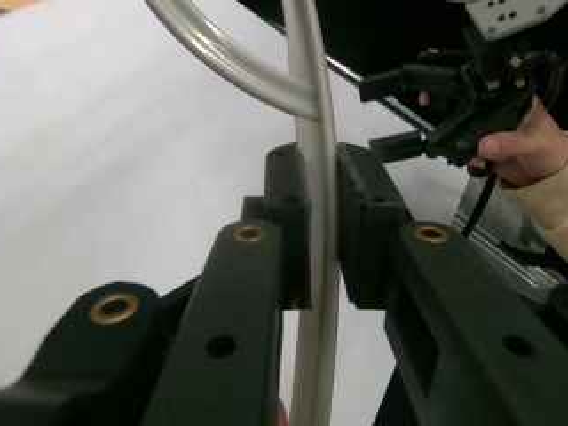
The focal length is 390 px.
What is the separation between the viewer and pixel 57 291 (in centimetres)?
27.1

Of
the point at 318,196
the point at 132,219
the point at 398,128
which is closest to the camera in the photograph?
the point at 318,196

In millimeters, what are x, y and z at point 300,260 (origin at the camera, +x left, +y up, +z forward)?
(-4, -10, 85)

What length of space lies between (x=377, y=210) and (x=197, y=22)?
0.063 metres

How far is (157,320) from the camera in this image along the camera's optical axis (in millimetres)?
62

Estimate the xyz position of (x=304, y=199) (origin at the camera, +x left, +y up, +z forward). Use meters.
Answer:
(-0.005, 0.003, 0.086)

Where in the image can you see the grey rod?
[316, 205]

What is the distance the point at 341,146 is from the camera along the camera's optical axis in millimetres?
113

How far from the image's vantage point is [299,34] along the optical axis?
0.104 m

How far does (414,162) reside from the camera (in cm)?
47.4

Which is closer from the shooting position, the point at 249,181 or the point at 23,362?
the point at 23,362

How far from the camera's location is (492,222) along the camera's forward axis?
4.735 ft

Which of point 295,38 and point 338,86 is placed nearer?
point 295,38

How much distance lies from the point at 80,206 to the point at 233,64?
0.856 feet

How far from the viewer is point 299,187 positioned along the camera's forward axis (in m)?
0.091

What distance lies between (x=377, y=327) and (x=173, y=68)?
0.346m

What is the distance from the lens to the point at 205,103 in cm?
41.6

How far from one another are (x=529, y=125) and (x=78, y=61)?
1.378ft
